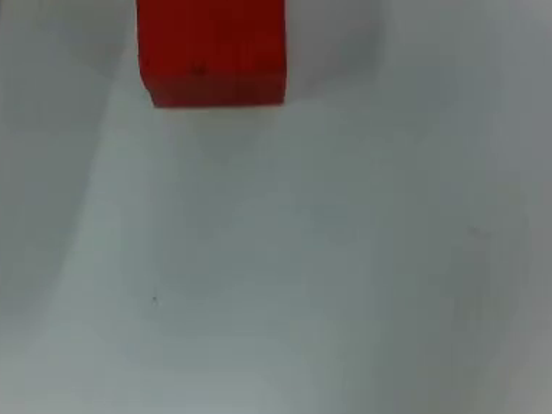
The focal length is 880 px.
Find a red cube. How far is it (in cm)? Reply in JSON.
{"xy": [209, 23], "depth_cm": 28.0}
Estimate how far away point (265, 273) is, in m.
0.330
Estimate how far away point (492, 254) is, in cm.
32.7
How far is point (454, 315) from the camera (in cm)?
32.7
